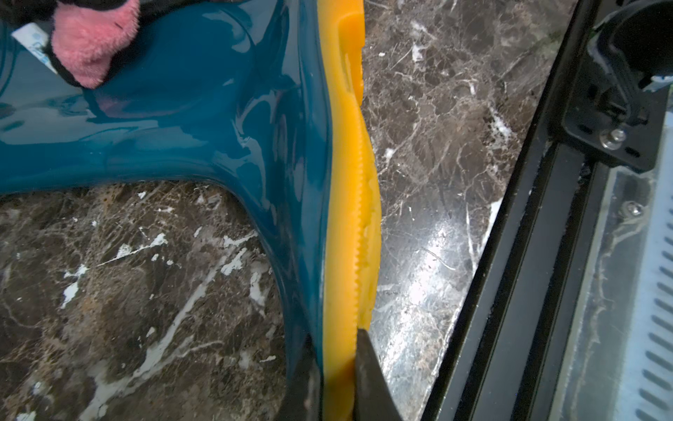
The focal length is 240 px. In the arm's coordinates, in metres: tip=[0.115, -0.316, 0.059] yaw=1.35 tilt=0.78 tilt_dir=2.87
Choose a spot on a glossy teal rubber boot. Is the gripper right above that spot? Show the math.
Glossy teal rubber boot: pixel (232, 101)
Going straight down, the gripper lands at: (333, 342)
Error right in the picture: about -0.064 m
Error up in the picture: about 0.129 m
Picture right, in the arm's axes = (cos(yaw), sin(yaw)) = (cos(1.35), sin(1.35)) = (0.219, 0.976)
Picture up, in the arm's axes = (-sin(yaw), cos(yaw)) = (-0.976, 0.219)
Move = error right * picture right + error up * picture up = -0.064 * (0.219, 0.976) + 0.129 * (-0.976, 0.219) = (-0.140, -0.034) m
Goal = tip + move = (0.115, -0.316) + (-0.140, -0.034) = (-0.025, -0.350) m
Length of the move = sqrt((-0.140)^2 + (-0.034)^2) = 0.144 m
Lined up (within 0.02 m)? 0.144 >= 0.02, so no
